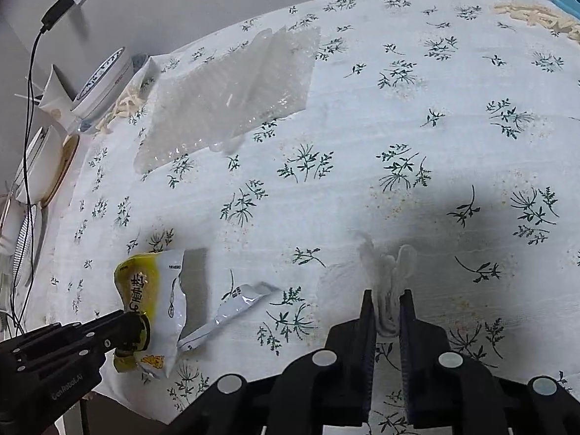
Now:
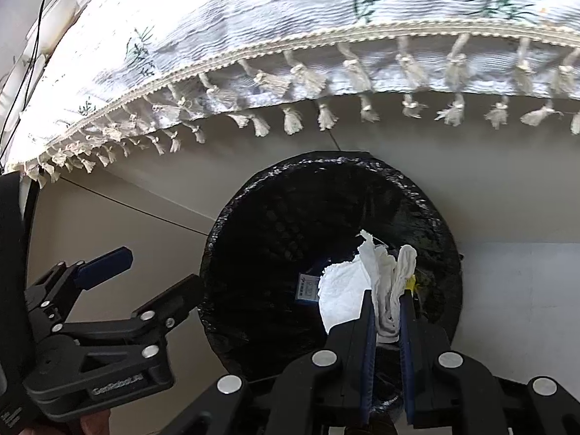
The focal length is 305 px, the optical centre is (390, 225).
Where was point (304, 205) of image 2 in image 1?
hidden
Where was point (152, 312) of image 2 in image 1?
on the gripper
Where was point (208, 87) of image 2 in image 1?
out of view
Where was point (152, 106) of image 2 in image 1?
hidden
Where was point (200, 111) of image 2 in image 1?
out of view
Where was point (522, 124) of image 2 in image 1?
hidden
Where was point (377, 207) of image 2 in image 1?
hidden
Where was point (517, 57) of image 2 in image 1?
out of view
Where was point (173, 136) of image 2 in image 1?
hidden
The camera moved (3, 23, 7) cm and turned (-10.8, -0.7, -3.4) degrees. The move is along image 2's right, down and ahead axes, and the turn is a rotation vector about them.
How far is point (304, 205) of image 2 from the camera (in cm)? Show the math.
Same point in image 1: hidden, so can't triangulate
Depth by eye: about 37.5 cm
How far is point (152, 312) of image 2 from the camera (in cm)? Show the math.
Same point in image 1: it moves with the camera, so can't triangulate
Depth by eye: about 10.8 cm
